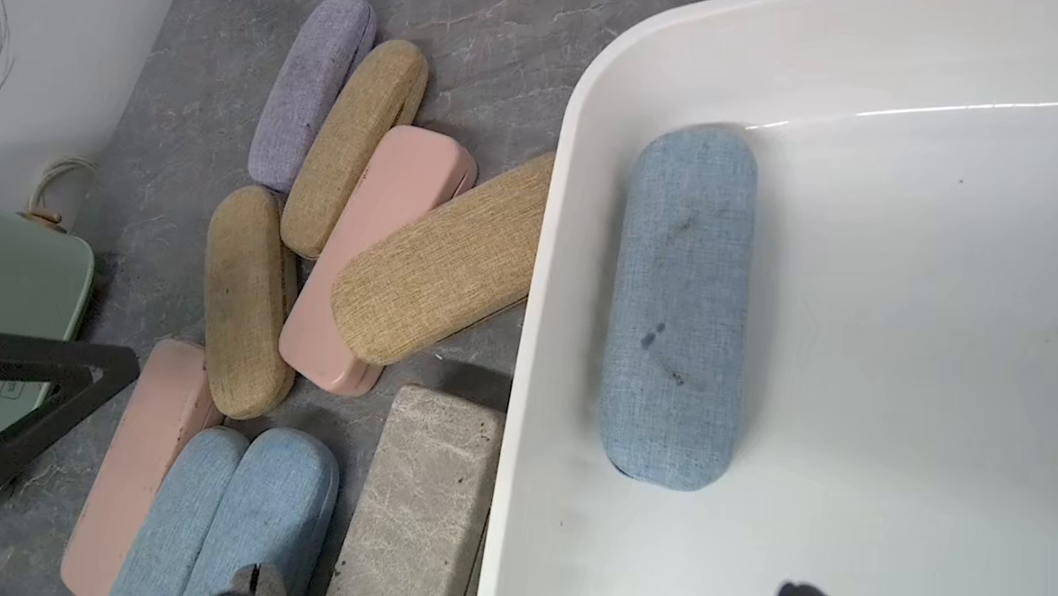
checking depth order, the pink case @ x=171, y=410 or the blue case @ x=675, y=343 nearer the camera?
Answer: the blue case
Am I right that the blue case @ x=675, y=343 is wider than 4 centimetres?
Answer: yes
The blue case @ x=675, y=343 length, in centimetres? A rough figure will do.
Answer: roughly 16 centimetres
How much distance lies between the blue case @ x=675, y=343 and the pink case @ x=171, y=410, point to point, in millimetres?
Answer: roughly 338 millimetres
